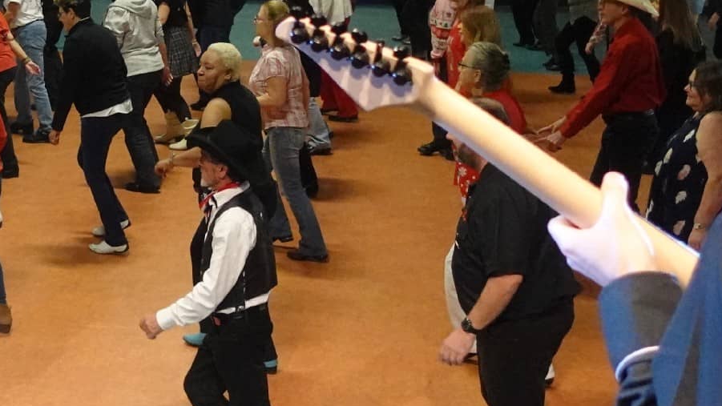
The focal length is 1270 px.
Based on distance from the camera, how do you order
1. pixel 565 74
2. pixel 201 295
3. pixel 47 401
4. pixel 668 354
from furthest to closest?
pixel 565 74, pixel 47 401, pixel 201 295, pixel 668 354

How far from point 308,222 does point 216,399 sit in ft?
8.87

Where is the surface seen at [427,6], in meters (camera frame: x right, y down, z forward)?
(0.62, -1.85, 11.93)

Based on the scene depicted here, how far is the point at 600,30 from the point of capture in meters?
9.62

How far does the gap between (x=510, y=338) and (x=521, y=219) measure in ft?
1.41

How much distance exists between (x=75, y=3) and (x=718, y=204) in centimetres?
443

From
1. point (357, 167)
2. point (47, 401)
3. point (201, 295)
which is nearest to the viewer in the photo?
point (201, 295)

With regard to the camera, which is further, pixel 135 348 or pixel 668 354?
pixel 135 348

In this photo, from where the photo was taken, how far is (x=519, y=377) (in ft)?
14.9

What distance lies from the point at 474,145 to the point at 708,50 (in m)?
13.9

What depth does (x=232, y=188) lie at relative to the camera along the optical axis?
4673 millimetres

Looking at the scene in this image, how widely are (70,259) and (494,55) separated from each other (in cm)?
278

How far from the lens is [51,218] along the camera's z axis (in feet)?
27.0

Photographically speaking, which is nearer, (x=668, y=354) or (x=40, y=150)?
(x=668, y=354)

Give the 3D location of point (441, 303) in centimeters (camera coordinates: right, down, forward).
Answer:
(44, 55, 707)

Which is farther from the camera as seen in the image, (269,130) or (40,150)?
(40,150)

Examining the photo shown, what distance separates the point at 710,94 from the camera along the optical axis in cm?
577

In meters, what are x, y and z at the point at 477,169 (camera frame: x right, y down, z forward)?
(0.44, -0.13, 4.88)

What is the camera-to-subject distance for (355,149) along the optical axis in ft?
34.2

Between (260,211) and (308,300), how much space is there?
91.8 inches

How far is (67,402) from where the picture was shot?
5.61 meters

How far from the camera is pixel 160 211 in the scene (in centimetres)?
855

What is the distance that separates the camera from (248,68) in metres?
12.9
